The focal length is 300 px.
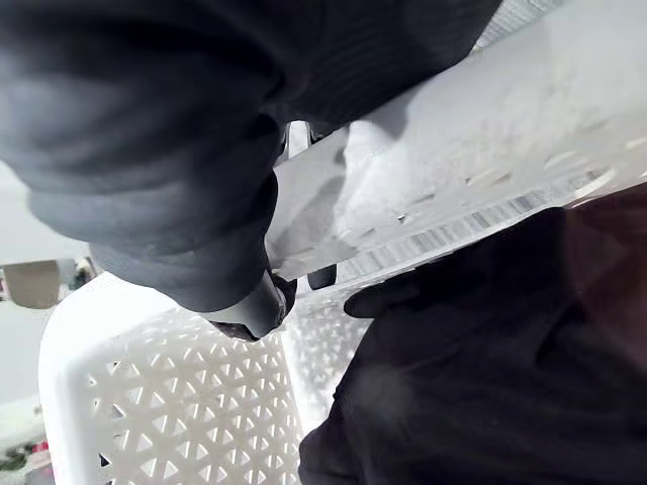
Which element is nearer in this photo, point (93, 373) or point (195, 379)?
point (93, 373)

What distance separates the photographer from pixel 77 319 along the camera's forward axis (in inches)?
5.05

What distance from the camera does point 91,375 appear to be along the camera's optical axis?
0.459 feet

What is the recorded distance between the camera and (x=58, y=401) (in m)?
0.13

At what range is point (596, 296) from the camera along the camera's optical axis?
12.6 centimetres

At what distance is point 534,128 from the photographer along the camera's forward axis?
0.240 feet

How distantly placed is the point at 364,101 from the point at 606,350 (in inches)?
5.16

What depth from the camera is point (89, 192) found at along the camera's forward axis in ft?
0.15

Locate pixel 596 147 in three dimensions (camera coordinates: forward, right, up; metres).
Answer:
(0.080, 0.075, 0.029)

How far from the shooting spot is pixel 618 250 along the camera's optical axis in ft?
0.42

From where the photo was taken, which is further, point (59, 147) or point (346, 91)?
point (346, 91)

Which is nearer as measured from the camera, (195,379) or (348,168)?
(348,168)

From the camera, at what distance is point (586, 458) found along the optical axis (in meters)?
0.10

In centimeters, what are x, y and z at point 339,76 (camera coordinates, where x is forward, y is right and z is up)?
(6.1, 0.5, 3.6)

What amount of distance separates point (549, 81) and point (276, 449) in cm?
25.5

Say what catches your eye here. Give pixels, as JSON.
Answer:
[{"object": "black garment", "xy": [484, 354]}]

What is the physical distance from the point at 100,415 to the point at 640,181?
260 millimetres

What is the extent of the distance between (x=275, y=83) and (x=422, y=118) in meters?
0.04
